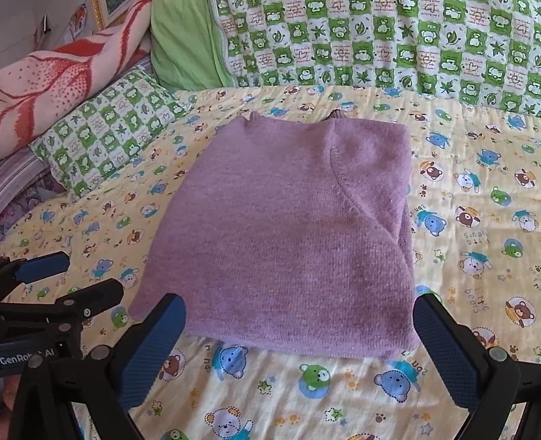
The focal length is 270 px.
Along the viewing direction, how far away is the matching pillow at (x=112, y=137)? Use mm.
501 mm.
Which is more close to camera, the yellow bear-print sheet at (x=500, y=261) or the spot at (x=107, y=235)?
The yellow bear-print sheet at (x=500, y=261).
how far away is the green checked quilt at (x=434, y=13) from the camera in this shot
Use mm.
276 mm.
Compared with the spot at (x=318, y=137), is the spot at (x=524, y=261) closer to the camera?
Yes.
